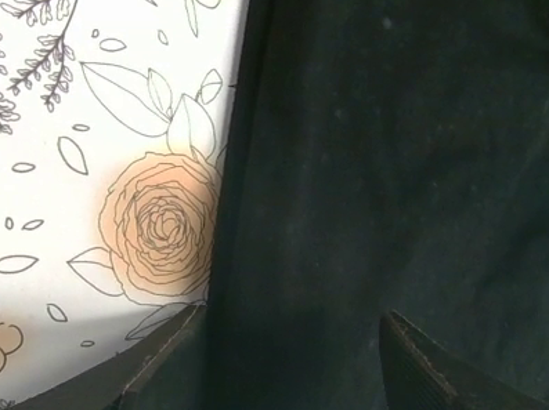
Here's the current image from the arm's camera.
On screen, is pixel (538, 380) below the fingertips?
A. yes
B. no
A.
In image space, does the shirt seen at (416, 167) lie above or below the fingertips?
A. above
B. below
A.
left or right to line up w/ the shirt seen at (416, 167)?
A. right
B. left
A.
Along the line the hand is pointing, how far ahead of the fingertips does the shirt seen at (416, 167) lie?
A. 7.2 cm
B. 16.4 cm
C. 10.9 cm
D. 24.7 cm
A.
